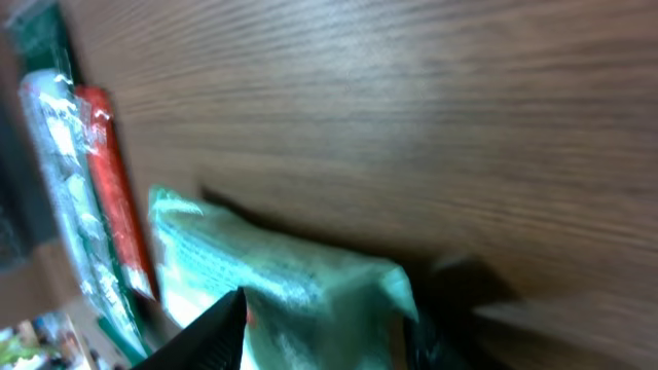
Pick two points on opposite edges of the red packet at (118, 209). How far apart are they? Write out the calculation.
Physical span: about 14.4 cm
Edge pixels: (86, 86), (141, 294)
Apparent span = sqrt((141 - 86)^2 + (294 - 86)^2) = 215 px
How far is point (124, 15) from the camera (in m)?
0.15
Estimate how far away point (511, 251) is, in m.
0.07
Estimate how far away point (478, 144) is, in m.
0.07
